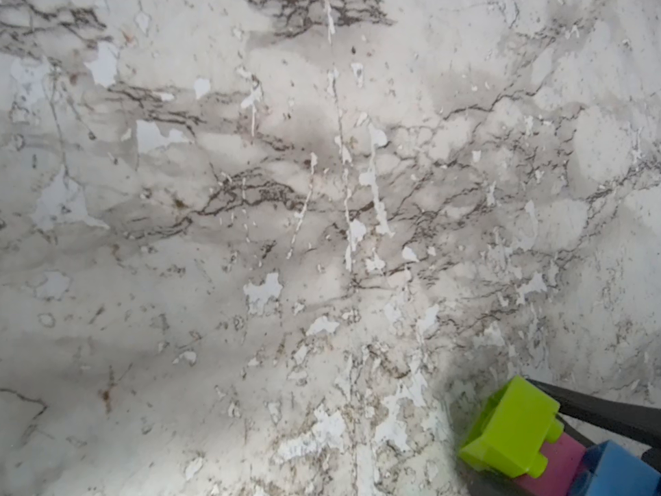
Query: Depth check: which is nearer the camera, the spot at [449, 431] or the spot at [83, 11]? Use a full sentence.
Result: In the comparison between the spot at [449, 431] and the spot at [83, 11], the closer to the camera is the spot at [83, 11].
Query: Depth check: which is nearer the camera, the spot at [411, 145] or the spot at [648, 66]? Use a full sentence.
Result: In the comparison between the spot at [411, 145] and the spot at [648, 66], the closer to the camera is the spot at [411, 145].
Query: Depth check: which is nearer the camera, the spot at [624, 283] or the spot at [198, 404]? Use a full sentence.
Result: In the comparison between the spot at [624, 283] and the spot at [198, 404], the closer to the camera is the spot at [198, 404].
